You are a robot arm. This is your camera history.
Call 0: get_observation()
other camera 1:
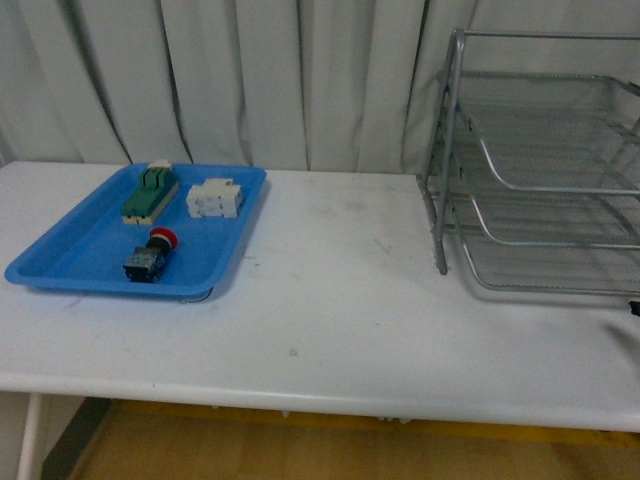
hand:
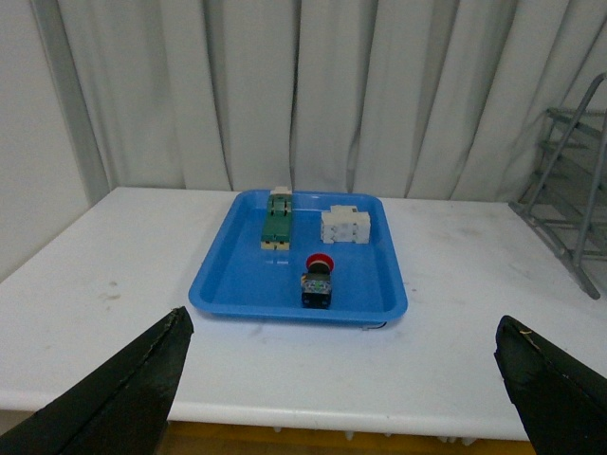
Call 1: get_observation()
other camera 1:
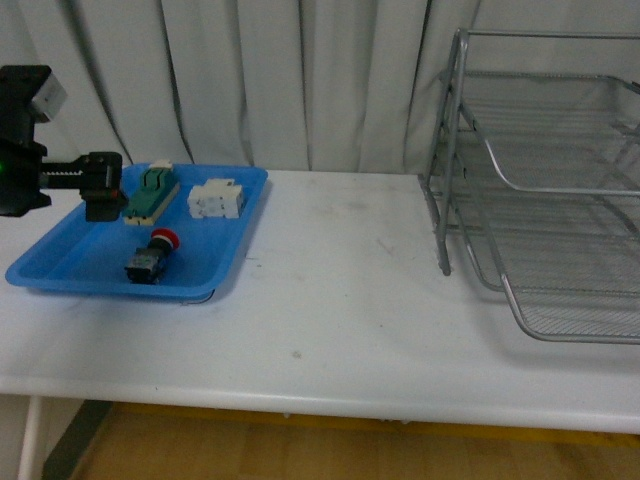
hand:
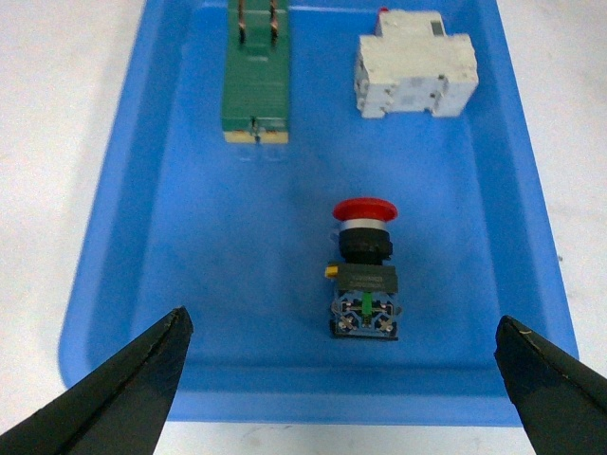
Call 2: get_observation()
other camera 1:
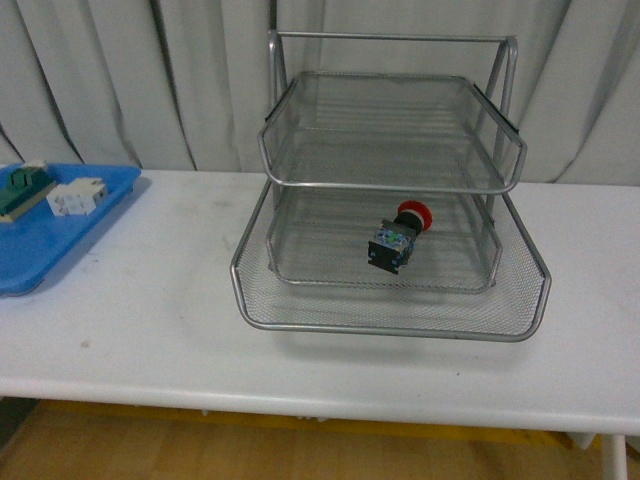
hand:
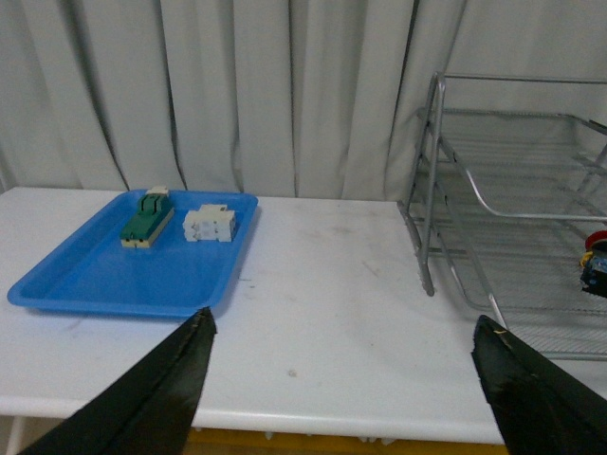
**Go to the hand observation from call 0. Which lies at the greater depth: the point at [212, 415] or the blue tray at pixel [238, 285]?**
the blue tray at pixel [238, 285]

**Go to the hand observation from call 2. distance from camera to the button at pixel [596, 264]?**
0.364 meters

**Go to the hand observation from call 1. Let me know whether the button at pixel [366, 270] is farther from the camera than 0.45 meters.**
nope

